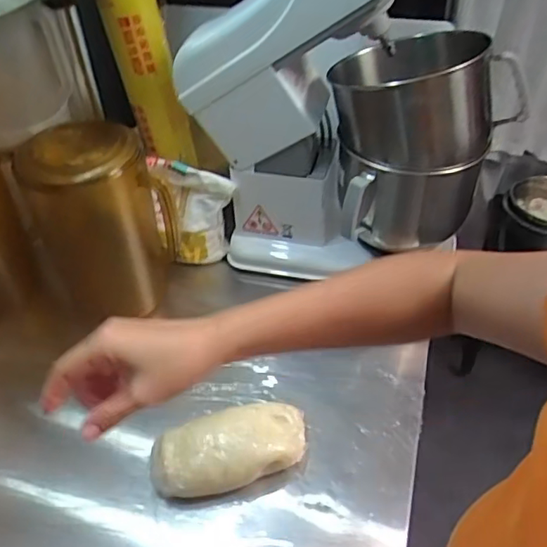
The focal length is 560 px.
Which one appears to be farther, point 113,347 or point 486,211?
point 486,211

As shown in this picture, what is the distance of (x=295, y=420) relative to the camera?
75.5 cm

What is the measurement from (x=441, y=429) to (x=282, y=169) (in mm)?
962

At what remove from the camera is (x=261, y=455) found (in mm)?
718

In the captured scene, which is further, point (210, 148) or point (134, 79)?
point (210, 148)

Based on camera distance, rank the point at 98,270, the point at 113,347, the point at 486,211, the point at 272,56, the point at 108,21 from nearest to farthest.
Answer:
the point at 113,347, the point at 272,56, the point at 108,21, the point at 98,270, the point at 486,211

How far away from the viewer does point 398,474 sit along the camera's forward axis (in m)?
0.746

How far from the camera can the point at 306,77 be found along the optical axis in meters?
0.901

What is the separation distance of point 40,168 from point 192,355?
485 mm

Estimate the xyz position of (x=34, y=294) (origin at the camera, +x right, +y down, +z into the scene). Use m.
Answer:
(-0.432, 0.039, 1.017)

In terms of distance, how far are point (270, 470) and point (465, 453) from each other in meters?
0.982

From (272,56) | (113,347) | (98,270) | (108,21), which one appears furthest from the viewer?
(98,270)

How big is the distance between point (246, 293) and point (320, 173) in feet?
0.900

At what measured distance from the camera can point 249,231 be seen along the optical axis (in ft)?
3.332

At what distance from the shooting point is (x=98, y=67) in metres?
1.121

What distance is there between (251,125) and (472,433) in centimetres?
110.4

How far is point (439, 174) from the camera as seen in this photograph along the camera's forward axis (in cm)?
80.6

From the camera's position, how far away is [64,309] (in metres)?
1.056

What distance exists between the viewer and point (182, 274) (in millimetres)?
1048

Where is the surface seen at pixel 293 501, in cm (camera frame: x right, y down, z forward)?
(2.6, 29.3, 72.4)

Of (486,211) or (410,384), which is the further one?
(486,211)

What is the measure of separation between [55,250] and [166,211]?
218mm

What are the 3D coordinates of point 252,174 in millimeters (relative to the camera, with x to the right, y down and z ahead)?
(-34, -164, 933)
